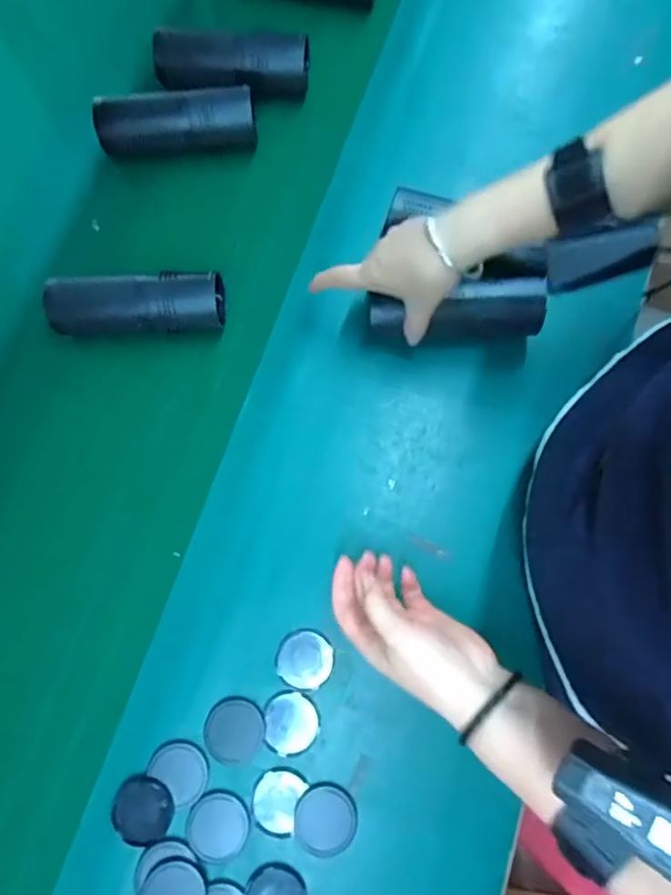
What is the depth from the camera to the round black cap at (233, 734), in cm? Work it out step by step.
Opposite edges: (233, 696), (233, 764)
True size across the line of sight ≈ 5.7 cm
Size in pixels = 764 - 696 = 68 px
Focal length ≈ 550 px
Distance = focal length · true size / size in pixels = 550 · 5.7 / 68 = 46.1 cm
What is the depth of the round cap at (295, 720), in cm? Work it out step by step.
Opposite edges: (291, 690), (291, 756)
True size across the line of sight ≈ 5.6 cm
Size in pixels = 756 - 690 = 66 px
Distance = focal length · true size / size in pixels = 550 · 5.6 / 66 = 46.7 cm
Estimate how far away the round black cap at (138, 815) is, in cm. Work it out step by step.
Opposite edges: (142, 773), (142, 847)
True size across the line of sight ≈ 6.1 cm
Size in pixels = 847 - 773 = 74 px
Distance = focal length · true size / size in pixels = 550 · 6.1 / 74 = 45.3 cm
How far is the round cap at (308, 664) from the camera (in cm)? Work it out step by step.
Opposite edges: (305, 629), (305, 691)
True size across the line of sight ≈ 5.5 cm
Size in pixels = 691 - 629 = 62 px
Distance = focal length · true size / size in pixels = 550 · 5.5 / 62 = 48.8 cm
